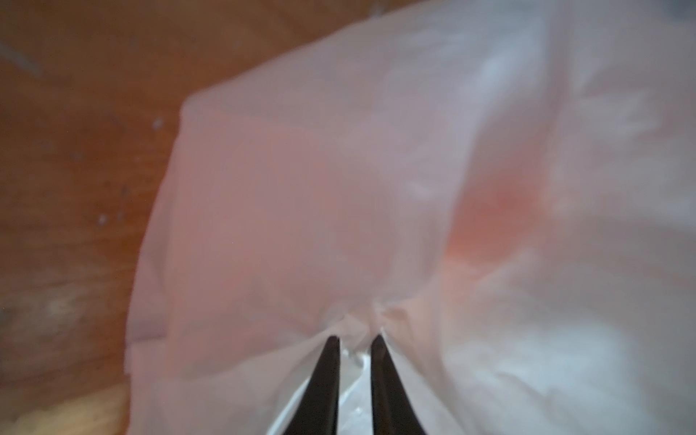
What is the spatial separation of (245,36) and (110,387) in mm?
103

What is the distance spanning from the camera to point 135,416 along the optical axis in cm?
7.9

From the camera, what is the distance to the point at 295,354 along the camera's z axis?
0.092 meters

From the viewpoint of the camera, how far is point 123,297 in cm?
6.8

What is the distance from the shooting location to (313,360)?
0.313ft

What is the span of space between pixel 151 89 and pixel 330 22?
0.053 m

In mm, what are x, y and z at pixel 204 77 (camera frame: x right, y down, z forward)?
(-39, -32, 63)

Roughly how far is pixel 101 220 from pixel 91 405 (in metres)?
0.055

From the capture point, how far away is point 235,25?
63 mm

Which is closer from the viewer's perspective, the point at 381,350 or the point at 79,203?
the point at 79,203

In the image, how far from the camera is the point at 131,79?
0.183 feet

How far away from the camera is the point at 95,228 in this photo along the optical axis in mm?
60

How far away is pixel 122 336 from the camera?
71 mm

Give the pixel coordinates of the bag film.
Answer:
(361,327)

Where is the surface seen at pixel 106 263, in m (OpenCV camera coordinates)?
(-0.065, 0.013, 0.064)

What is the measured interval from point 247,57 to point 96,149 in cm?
4.1

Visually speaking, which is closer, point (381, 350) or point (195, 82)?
point (195, 82)
